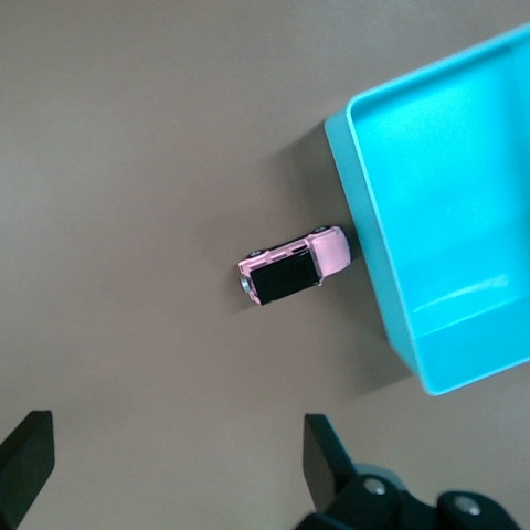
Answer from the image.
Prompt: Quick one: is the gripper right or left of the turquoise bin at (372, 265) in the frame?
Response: left

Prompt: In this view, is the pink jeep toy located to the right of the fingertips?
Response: yes

